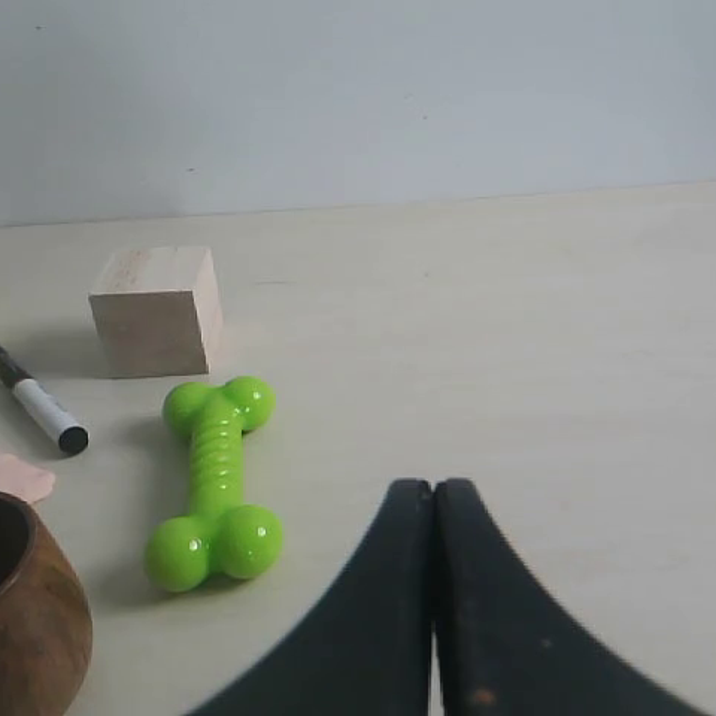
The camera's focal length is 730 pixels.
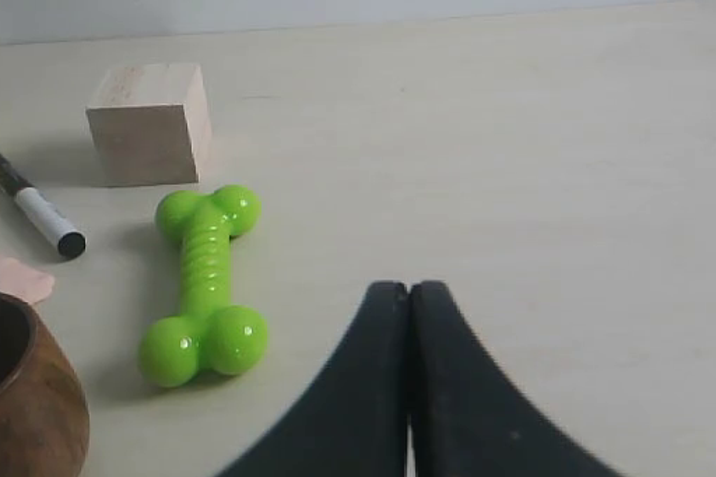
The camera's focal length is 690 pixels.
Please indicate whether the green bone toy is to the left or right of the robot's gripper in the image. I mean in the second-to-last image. Left
